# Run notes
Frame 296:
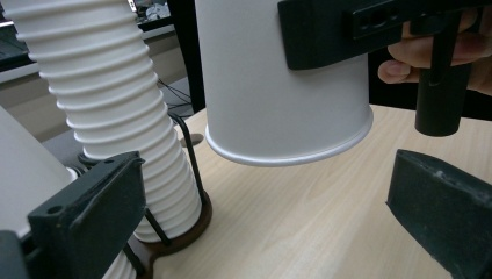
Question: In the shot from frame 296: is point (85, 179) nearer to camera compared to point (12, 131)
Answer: Yes

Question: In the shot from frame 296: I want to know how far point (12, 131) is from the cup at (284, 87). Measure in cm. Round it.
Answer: 18

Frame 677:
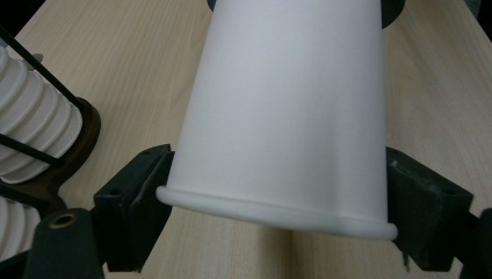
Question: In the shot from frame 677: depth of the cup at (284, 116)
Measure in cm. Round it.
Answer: 6

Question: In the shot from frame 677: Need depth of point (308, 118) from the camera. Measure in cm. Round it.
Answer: 6

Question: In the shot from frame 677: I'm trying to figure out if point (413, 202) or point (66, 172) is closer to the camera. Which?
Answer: point (413, 202)

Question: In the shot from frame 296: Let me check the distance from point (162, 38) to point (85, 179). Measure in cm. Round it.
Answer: 175

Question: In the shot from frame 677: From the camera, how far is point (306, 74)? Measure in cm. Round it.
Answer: 7

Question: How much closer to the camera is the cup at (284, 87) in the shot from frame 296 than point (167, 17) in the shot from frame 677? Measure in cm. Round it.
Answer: 23

